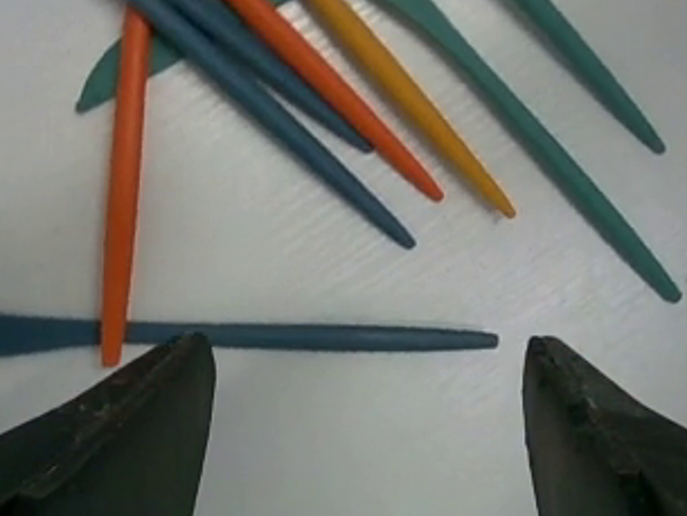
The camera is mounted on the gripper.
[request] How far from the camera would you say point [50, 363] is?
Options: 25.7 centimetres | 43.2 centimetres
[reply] 25.7 centimetres
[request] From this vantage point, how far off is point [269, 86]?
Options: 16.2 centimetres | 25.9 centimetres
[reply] 25.9 centimetres
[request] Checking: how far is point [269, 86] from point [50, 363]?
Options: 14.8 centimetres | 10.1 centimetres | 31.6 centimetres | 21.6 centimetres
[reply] 10.1 centimetres
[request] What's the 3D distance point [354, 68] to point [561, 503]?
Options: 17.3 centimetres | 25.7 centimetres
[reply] 17.3 centimetres
